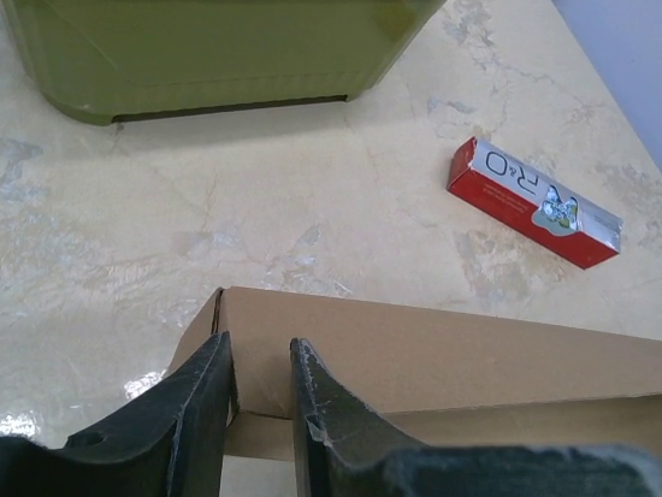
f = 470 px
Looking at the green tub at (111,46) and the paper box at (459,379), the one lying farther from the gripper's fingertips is the green tub.
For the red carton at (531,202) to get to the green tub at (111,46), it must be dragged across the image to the left.
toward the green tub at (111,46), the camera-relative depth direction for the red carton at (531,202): closer
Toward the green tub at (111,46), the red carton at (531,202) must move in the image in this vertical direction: up.
